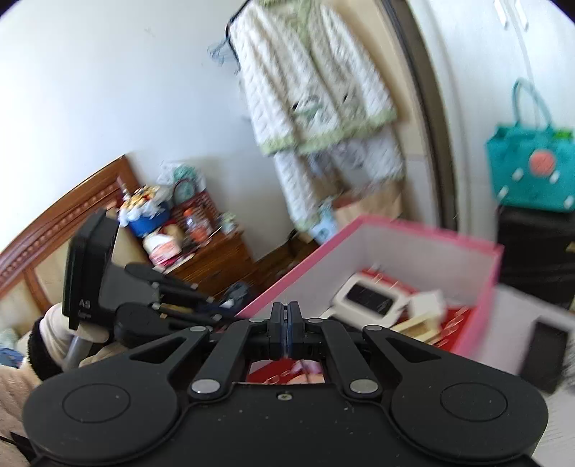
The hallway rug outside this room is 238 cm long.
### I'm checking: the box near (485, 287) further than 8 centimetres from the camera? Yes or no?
yes

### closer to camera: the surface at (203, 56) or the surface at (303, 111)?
the surface at (303, 111)

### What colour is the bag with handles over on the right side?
Teal

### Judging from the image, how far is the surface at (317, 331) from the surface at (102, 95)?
152.6 centimetres

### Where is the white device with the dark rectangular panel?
It is inside the open pink box.

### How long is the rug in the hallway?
238 cm

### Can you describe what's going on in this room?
A black robotic device fills the foreground, with another black mechanical arm on the left. Behind them is an open container holding several objects, and further back are a wooden headboard, a cluttered bedside cabinet and patterned clothing hanging up. A pale surface and a bag are on the right.

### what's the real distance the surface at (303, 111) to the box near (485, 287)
84.3 centimetres

